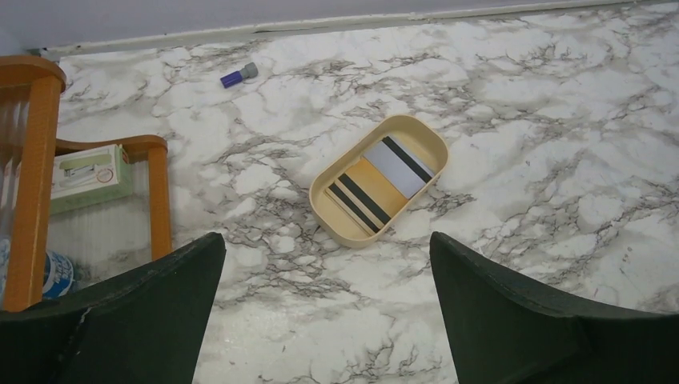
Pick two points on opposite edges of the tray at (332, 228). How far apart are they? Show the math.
Actual size ≈ 10.6 cm
Edges: (348, 149), (406, 208)
Size in the image = √((406 - 348)² + (208 - 149)²) = 83 px
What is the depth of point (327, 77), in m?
0.53
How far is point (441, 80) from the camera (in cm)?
54.3
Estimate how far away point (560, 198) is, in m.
0.47
